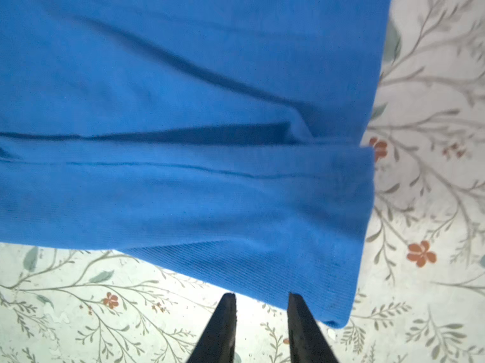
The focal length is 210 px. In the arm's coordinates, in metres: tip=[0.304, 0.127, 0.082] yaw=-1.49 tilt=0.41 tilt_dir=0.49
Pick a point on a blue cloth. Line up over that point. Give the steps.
Blue cloth: at (157, 148)
Spot straight below the gripper: (275, 250)
Error right in the picture: about -0.077 m
Error up in the picture: about 0.068 m
Picture right, in the arm's axes = (cos(yaw), sin(yaw)) = (cos(-1.49), sin(-1.49)) = (0.081, -0.997)
Picture up, in the arm's axes = (-sin(yaw), cos(yaw)) = (0.997, 0.081)
Move = error right * picture right + error up * picture up = -0.077 * (0.081, -0.997) + 0.068 * (0.997, 0.081) = (0.062, 0.082) m
New position = tip + move = (0.304, 0.127) + (0.062, 0.082) = (0.366, 0.209) m
Distance to move = sqrt(0.062^2 + 0.082^2) = 0.103 m
Lined up before the move (within 0.02 m)? 0.103 >= 0.02, so no
